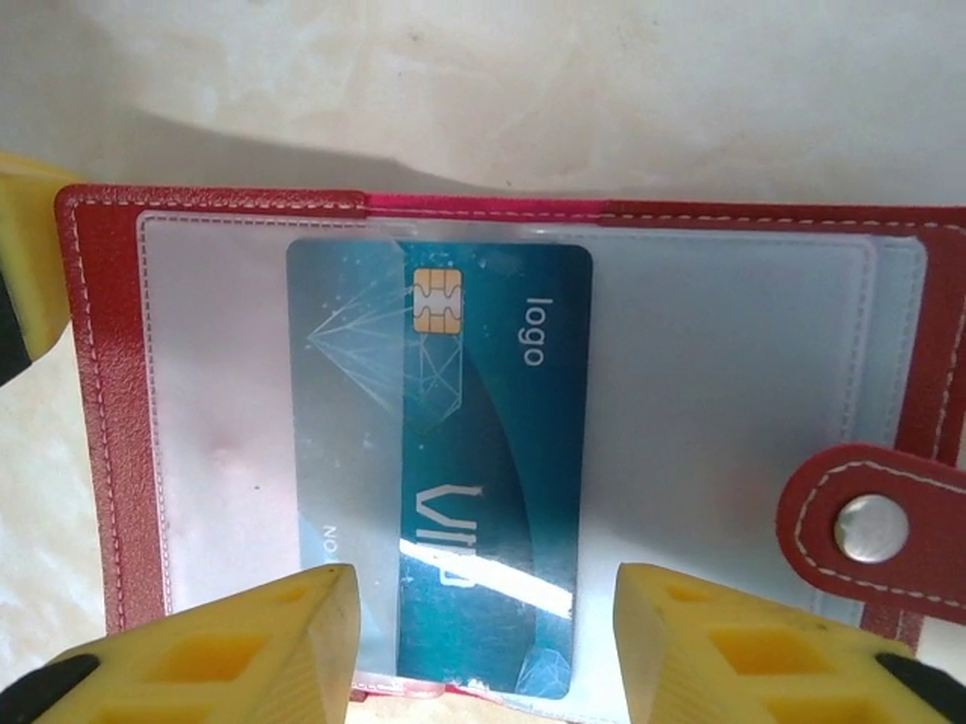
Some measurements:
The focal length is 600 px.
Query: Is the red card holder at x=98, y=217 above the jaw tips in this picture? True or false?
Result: True.
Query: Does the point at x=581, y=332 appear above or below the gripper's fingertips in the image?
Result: The point at x=581, y=332 appears above the gripper's fingertips in the image.
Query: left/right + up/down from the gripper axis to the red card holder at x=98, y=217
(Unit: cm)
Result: Shift 7.1 centimeters left and 5.0 centimeters up.
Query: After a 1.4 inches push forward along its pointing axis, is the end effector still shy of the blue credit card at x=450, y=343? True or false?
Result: False
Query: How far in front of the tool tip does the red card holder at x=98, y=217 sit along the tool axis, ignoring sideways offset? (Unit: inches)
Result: Approximately 1.6 inches.
